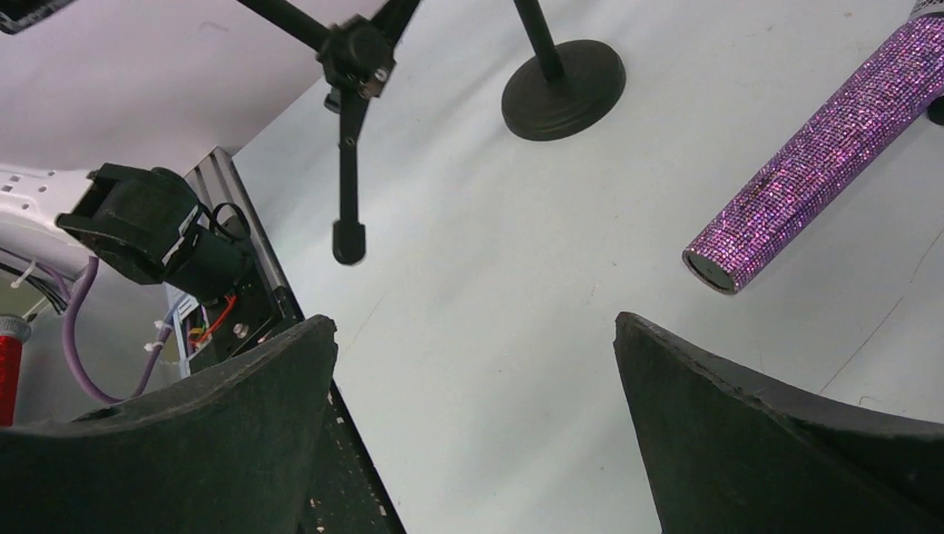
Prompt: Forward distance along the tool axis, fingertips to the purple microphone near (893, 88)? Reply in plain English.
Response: The axial distance from the jaws to the purple microphone is 15.4cm.

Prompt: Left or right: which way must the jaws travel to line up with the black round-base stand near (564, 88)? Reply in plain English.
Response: Compared with the jaws, the black round-base stand near (564, 88) is off to the right.

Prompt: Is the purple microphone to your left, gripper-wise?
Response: No

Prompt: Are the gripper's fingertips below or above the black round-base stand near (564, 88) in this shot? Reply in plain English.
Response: The gripper's fingertips appear below the black round-base stand near (564, 88) in the shot.

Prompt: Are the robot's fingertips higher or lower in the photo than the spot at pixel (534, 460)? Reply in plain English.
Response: In the photo, the robot's fingertips appear higher than the spot at pixel (534, 460).

